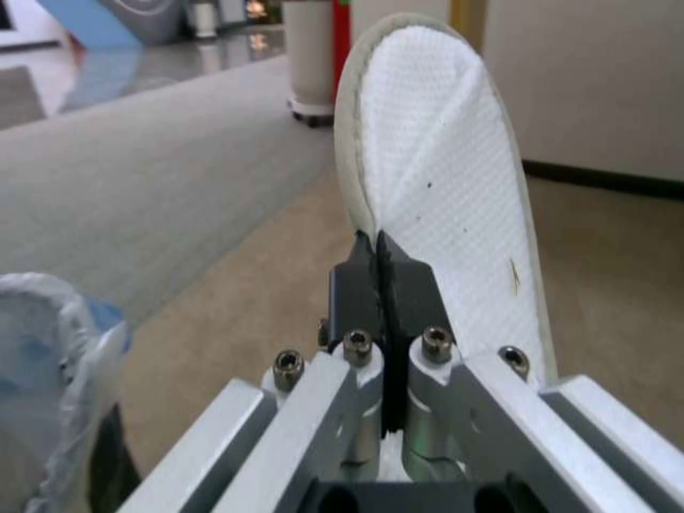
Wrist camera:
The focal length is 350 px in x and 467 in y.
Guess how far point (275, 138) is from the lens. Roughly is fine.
Relative to the camera, point (275, 138) sits at a depth of 183 centimeters.
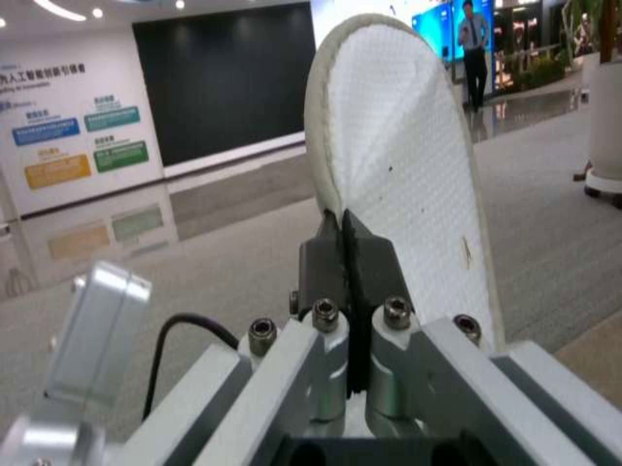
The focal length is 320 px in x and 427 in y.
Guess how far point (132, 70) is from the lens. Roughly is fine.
Relative to the camera, point (132, 70) sits at a depth of 439 centimeters.
